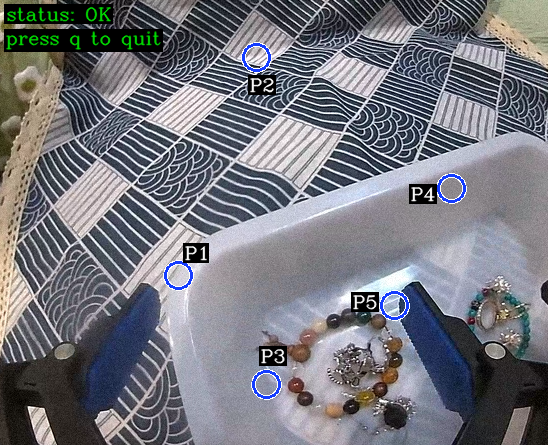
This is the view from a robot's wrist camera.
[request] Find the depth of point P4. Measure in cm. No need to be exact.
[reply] 17 centimetres.
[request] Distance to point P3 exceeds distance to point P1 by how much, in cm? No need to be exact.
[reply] 3 centimetres.
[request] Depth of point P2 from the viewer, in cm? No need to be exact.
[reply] 38 centimetres.
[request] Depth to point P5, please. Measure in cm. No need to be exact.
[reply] 19 centimetres.
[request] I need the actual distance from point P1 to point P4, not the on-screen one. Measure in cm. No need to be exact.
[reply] 17 centimetres.
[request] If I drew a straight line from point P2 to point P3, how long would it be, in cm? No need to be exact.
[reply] 39 centimetres.
